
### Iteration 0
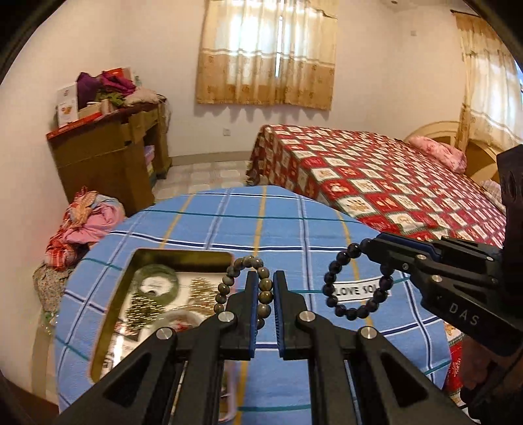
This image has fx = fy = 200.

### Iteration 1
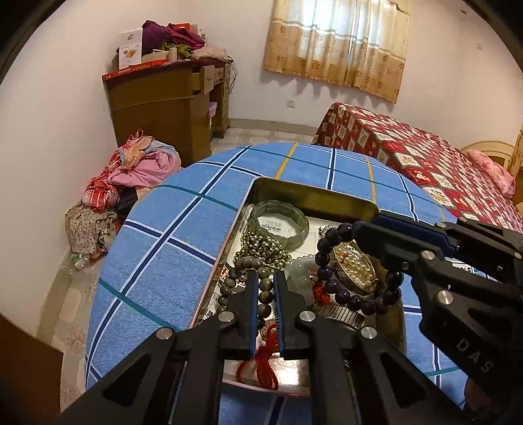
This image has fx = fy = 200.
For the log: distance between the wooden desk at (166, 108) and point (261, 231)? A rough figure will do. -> roughly 1075 millimetres
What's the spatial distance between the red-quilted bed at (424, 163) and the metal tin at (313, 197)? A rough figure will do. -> 588 millimetres or so.
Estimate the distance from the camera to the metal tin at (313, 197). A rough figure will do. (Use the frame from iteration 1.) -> It's about 226 millimetres away.
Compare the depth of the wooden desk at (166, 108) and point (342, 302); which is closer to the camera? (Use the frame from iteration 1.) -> That's point (342, 302).
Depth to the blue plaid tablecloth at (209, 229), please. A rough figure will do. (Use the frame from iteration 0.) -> I'd estimate 346 millimetres.
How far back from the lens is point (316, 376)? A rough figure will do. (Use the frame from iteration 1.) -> Estimated at 48 millimetres.
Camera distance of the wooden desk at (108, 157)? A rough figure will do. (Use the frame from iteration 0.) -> About 832 millimetres from the camera.
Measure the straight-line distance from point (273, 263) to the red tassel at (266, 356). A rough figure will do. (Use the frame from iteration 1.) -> I'd say 86 millimetres.
